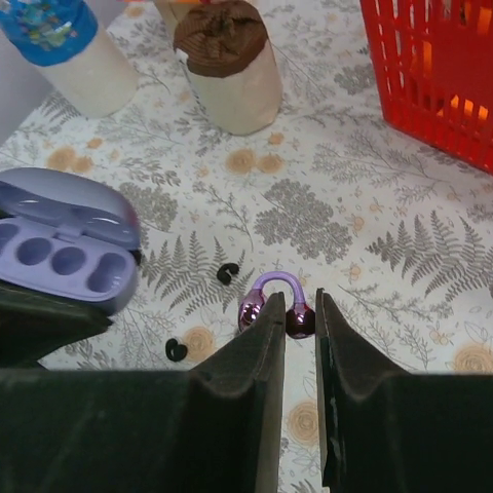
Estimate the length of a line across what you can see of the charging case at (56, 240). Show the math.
Physical span ≈ 4.7 cm
Endpoints: (40, 291), (78, 176)
Apparent span = √((78 - 40)² + (291 - 176)²) = 121 px
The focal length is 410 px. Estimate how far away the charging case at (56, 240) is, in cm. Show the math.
Distance = focal length · physical span / apparent span = 410 · 4.7 / 121 = 15.9 cm
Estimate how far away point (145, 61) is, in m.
0.637
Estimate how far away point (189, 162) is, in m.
0.543
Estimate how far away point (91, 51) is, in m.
0.526
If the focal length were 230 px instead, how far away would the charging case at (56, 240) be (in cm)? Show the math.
Distance = focal length · physical span / apparent span = 230 · 4.7 / 121 = 8.9 cm
